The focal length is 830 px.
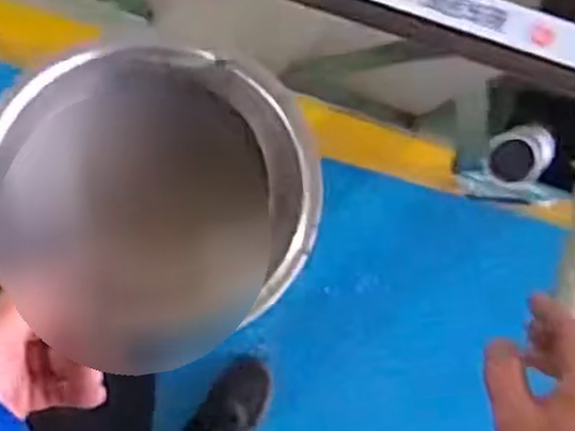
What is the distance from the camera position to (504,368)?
20.20 inches

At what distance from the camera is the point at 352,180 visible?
137.7cm

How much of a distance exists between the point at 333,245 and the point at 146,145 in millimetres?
842

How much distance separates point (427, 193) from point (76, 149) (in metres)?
0.856

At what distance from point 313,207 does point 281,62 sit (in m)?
0.927

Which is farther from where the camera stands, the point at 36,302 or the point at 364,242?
the point at 364,242

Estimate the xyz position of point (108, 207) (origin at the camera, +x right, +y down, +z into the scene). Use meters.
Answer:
(-0.123, -0.006, 0.571)

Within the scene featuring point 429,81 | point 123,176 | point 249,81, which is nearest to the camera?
point 249,81

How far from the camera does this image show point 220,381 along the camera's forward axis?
1.369 metres

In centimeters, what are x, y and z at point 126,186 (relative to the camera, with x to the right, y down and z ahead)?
(-11.1, -2.0, 57.2)

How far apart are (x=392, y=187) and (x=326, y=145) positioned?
0.418 ft

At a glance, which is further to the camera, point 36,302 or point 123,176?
point 123,176

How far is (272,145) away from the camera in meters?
0.534

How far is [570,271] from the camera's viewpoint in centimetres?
65.1

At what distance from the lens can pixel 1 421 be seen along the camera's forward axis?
1.375 ft

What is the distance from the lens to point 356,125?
1.344 m

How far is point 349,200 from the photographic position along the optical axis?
54.41 inches

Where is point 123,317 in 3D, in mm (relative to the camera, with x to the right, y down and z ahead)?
(-93, 58, 475)

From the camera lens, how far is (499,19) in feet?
1.859

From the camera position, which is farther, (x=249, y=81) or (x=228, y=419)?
(x=228, y=419)

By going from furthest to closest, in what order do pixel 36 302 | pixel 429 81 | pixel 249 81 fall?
pixel 429 81 > pixel 249 81 > pixel 36 302

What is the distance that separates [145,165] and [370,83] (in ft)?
2.718

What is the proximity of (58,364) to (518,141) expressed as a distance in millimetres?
483
